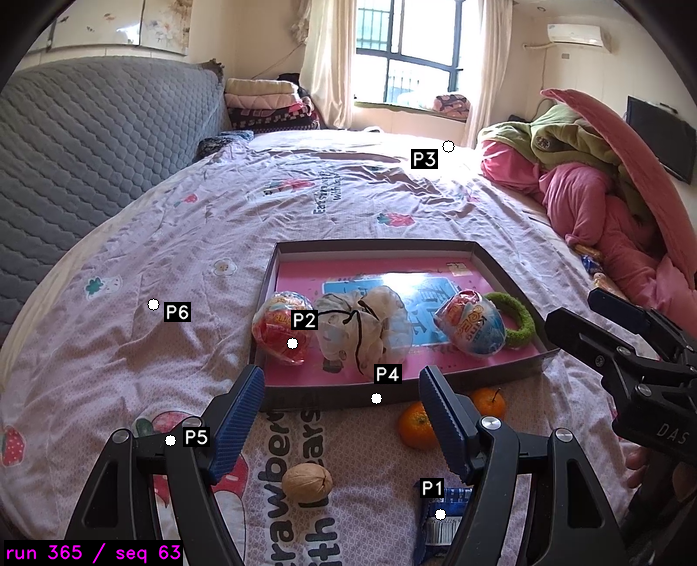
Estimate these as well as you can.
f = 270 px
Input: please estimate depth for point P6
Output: ~27.2 centimeters
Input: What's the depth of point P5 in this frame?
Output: ~6.1 centimeters
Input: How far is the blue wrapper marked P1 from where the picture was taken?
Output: ~12.5 centimeters
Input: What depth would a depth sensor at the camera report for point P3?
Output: ~120.0 centimeters
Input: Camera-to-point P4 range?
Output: ~20.0 centimeters
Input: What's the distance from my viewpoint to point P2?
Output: ~21.5 centimeters
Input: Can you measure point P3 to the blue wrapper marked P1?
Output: ~152.1 centimeters
